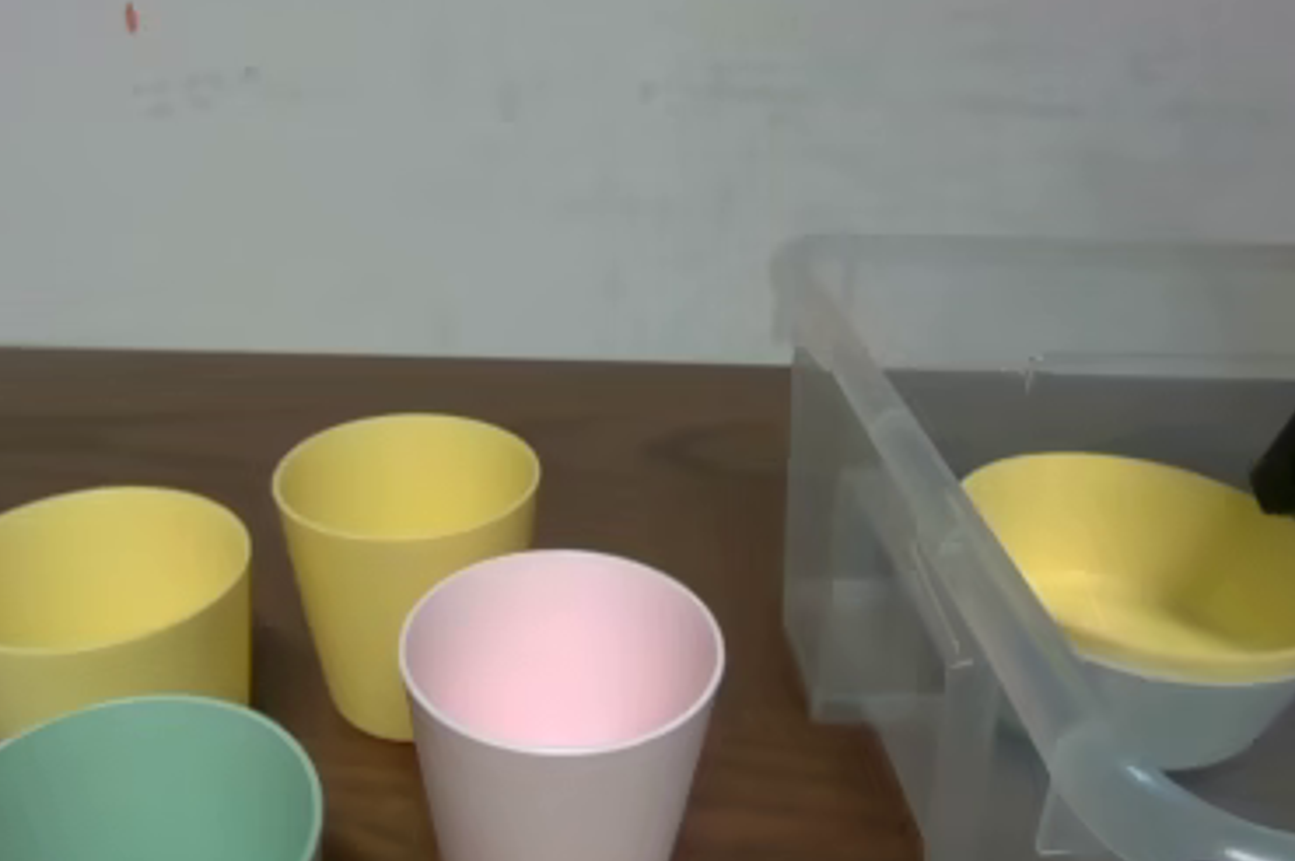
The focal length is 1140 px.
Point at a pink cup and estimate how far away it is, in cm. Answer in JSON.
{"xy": [561, 638], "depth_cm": 30.4}
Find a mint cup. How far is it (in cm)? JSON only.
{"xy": [148, 806], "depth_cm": 25.3}
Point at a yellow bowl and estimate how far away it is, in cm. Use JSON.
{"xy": [1191, 586], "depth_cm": 37.6}
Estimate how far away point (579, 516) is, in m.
0.47
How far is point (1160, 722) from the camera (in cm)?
31.2
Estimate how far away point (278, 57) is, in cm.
52.1
